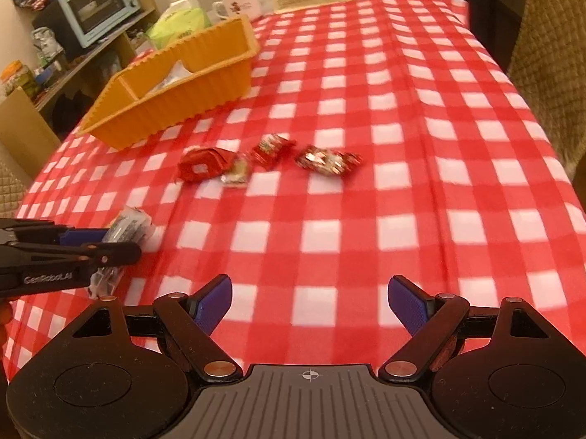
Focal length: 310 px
Query: Estimate the distance between the camera and the red packet at pixel (202, 163).
Result: Somewhere near 284 mm.
Query: Would you mind estimating how wide the red packet at pixel (202, 163) is?
Result: About 31 mm.
